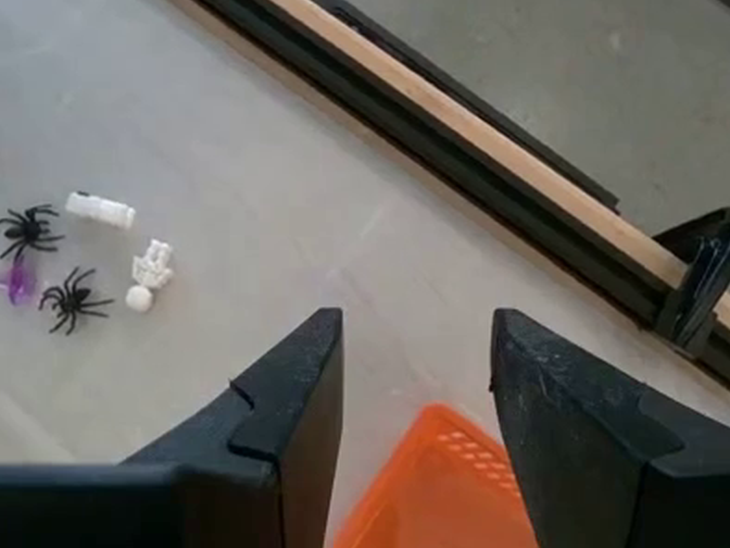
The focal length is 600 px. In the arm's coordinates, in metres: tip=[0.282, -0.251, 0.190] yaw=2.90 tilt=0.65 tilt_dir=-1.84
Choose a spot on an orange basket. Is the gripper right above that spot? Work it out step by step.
Orange basket: pixel (438, 523)
Spot straight below the gripper: (390, 393)
Error right in the image ~ 0.022 m
Error up in the image ~ -0.059 m
Image right, in the arm's axes = (cos(yaw), sin(yaw)) = (cos(2.90), sin(2.90)) = (-0.971, 0.239)
Image up, in the arm's axes = (-sin(yaw), cos(yaw)) = (-0.239, -0.971)
Move = error right * image right + error up * image up = 0.022 * (-0.971, 0.239) + (-0.059) * (-0.239, -0.971) = (-0.007, 0.063) m
Goal = tip + move = (0.282, -0.251) + (-0.007, 0.063) = (0.275, -0.188) m
Distance to move = sqrt((-0.007)**2 + 0.063**2) = 0.063 m
Lined up (within 0.02 m)? 0.063 >= 0.02, so no
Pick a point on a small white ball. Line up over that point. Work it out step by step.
Small white ball: pixel (138, 297)
Spot straight below the gripper: (390, 393)
Error right in the image ~ -0.123 m
Error up in the image ~ 0.045 m
Image right, in the arm's axes = (cos(yaw), sin(yaw)) = (cos(2.90), sin(2.90)) = (-0.971, 0.239)
Image up, in the arm's axes = (-sin(yaw), cos(yaw)) = (-0.239, -0.971)
Move = error right * image right + error up * image up = -0.123 * (-0.971, 0.239) + 0.045 * (-0.239, -0.971) = (0.109, -0.073) m
Goal = tip + move = (0.282, -0.251) + (0.109, -0.073) = (0.391, -0.324) m
Distance to move = sqrt(0.109**2 + (-0.073)**2) = 0.131 m
Lined up before the move (within 0.02 m)? 0.131 >= 0.02, so no
